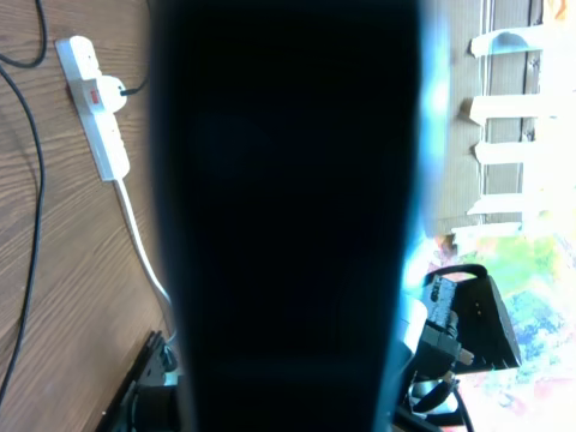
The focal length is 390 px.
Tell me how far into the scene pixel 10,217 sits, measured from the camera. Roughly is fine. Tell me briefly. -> Looks like 41cm.
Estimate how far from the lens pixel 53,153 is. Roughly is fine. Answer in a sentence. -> It's about 50cm away.
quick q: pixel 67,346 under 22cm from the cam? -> no
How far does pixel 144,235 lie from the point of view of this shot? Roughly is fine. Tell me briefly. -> Somewhere near 71cm.
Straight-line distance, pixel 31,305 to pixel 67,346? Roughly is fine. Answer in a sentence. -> They're about 8cm apart.
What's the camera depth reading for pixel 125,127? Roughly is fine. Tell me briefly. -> Approximately 69cm.
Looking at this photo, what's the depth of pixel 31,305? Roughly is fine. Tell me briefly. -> About 43cm from the camera.
